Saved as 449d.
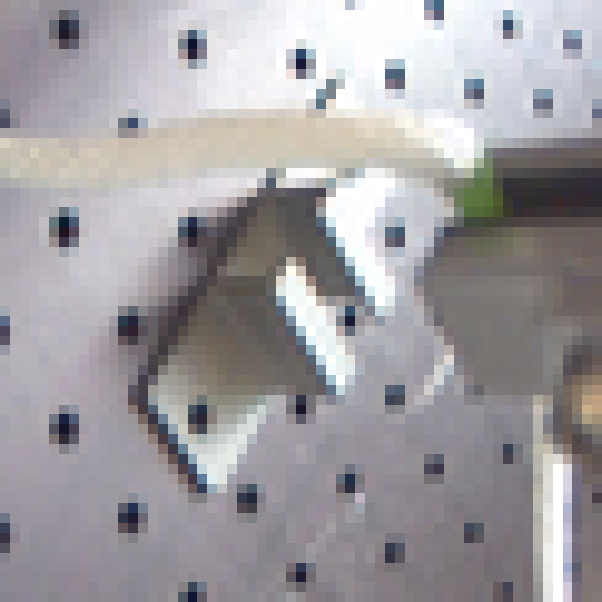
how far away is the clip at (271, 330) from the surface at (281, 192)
about 2.9cm

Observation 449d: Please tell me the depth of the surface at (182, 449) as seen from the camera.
about 25.1cm

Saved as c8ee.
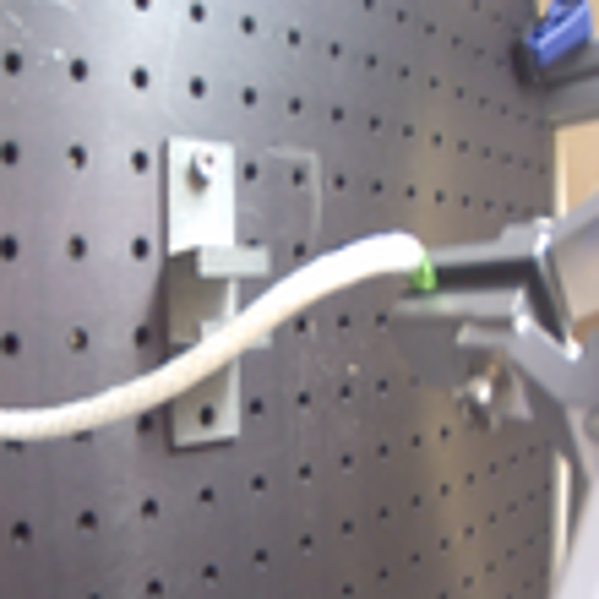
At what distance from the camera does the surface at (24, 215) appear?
about 17.9cm

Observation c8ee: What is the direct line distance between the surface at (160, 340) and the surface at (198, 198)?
about 4.3cm

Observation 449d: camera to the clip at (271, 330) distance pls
about 24.9cm

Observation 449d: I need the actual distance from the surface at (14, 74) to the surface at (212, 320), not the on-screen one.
about 6.6cm

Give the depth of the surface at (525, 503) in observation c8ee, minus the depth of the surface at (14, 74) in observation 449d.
14.2cm

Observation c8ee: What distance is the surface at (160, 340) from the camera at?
about 21.0cm

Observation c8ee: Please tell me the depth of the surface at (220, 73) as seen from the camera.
about 22.7cm

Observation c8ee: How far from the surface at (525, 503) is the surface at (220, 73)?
about 29.4cm

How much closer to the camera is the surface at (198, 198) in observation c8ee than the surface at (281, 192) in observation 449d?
4.5cm

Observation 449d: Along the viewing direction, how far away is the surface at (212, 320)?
about 25.4cm

